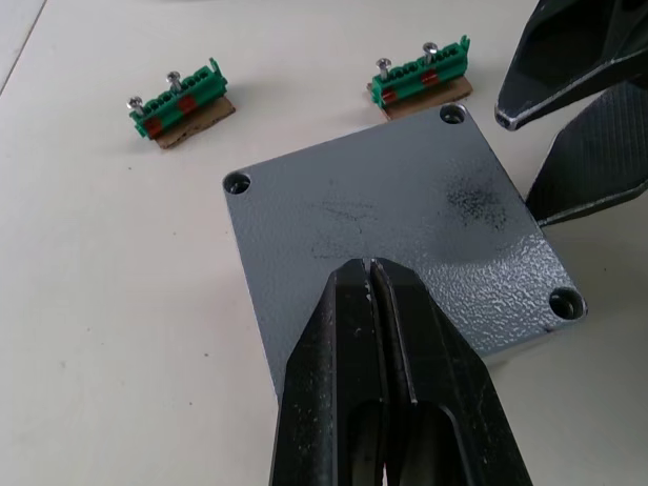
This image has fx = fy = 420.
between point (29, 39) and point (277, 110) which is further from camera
Point (29, 39).
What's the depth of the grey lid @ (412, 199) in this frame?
Approximately 11.3 centimetres.
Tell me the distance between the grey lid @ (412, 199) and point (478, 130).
Approximately 3.1 centimetres.
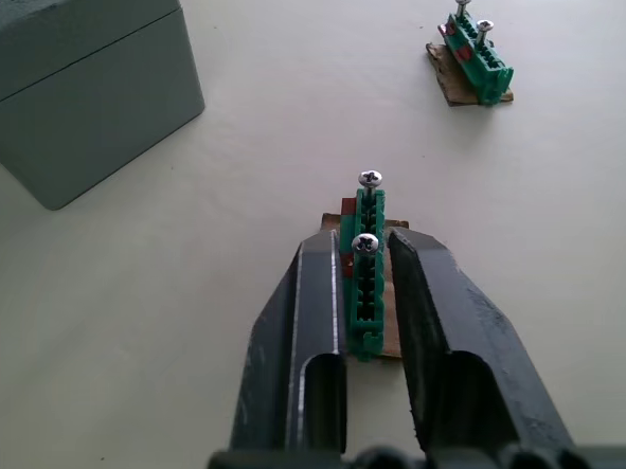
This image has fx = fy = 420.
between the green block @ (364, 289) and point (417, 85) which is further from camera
Point (417, 85).
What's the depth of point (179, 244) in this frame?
Approximately 12.9 centimetres.
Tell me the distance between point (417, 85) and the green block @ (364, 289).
Approximately 10.2 centimetres.
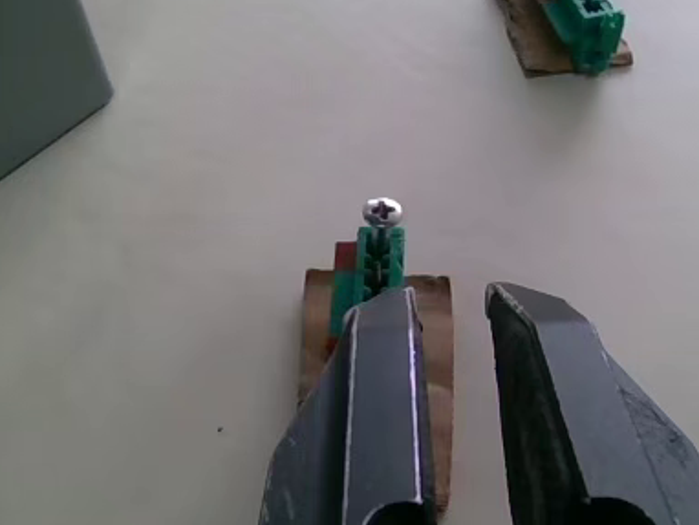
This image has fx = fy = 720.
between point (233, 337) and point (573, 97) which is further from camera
Point (573, 97).
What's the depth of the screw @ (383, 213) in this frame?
Approximately 13.6 centimetres.
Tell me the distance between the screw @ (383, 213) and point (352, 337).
Approximately 5.9 centimetres.
